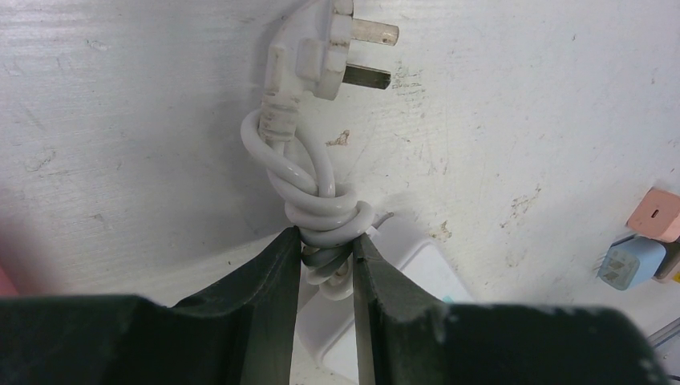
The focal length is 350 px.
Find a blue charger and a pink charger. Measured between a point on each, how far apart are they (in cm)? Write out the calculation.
Blue charger: at (631, 261), depth ≈ 31.6 cm
Pink charger: at (656, 212), depth ≈ 30.7 cm
Difference across the image ≈ 4.7 cm
Depth difference = 31.6 − 30.7 = 0.9 cm
Distance = √(difference across the image² + depth difference²) = √(4.7² + 0.9²) = 4.8 cm
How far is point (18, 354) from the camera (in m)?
0.030
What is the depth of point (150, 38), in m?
0.105
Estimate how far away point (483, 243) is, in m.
0.233
